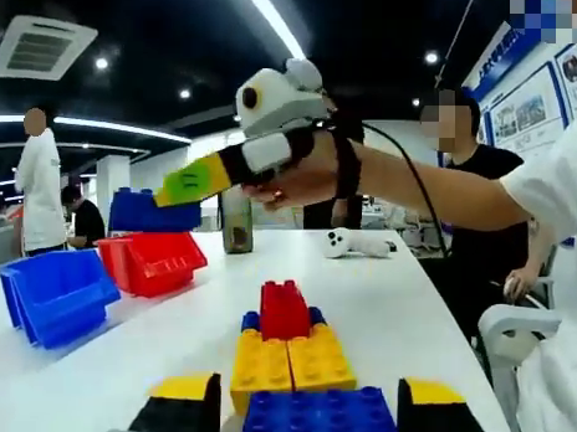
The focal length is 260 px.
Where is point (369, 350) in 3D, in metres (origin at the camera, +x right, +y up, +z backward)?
(0.061, -0.099, -0.169)

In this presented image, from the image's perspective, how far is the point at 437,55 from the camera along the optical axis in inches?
98.25

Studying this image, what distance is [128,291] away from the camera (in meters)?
0.315

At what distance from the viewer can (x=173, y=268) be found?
0.321 m

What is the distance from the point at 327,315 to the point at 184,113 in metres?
5.101

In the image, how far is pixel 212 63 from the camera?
2.980 meters

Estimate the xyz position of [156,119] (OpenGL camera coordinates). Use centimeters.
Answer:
(-250.1, 193.1, -433.5)

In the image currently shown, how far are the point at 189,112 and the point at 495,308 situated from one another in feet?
16.795

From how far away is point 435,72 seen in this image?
302.7cm

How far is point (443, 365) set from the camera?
0.440 feet

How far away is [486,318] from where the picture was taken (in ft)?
1.132

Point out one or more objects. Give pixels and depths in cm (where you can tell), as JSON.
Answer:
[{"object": "wide blue base block", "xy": [318, 425], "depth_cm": 8.1}, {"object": "red bin", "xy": [152, 261]}, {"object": "red block", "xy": [286, 307], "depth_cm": 16.4}]

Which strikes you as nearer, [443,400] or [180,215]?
[443,400]

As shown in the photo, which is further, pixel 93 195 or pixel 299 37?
pixel 93 195

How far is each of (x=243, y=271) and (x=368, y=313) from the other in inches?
9.68

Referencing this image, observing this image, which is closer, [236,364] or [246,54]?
[236,364]

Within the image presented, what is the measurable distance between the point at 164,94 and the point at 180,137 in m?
1.804

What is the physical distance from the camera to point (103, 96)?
113.64 inches
